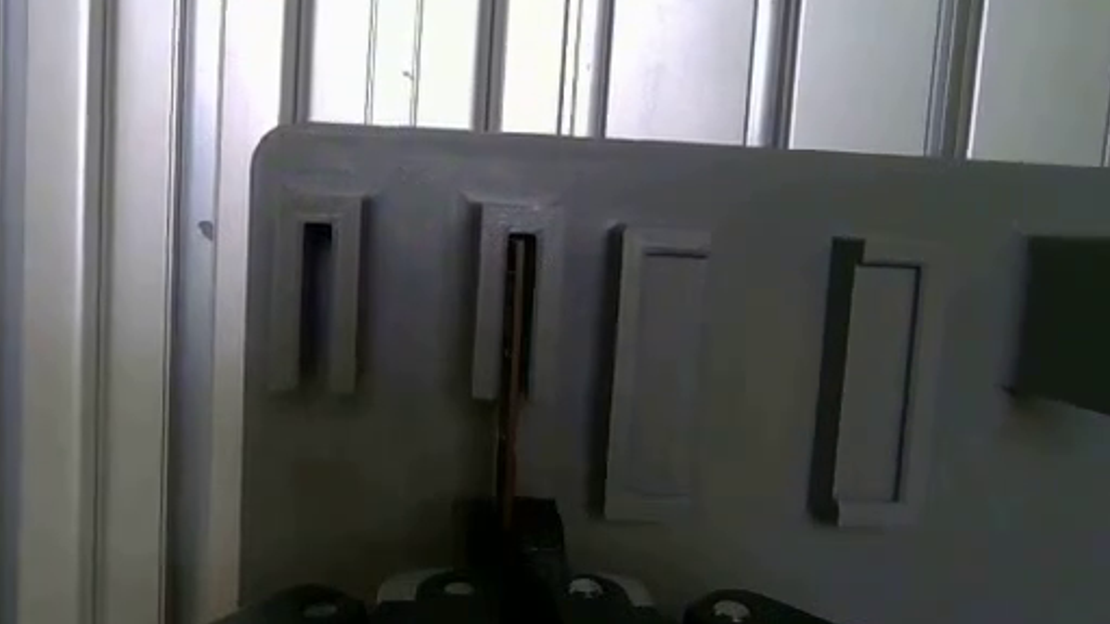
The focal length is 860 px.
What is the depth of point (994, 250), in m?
0.175
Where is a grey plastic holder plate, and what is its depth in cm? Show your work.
Pixel: (768, 408)
Endpoints: (679, 602), (706, 147)
Apparent span = √((706 − 679)² + (602 − 147)²) = 456 px
Real span ≈ 9.4 cm
Distance from the camera = focal length × real span / apparent span = 860 × 9.4 / 456 = 17.7 cm
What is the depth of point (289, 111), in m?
0.177
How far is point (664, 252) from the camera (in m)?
0.164
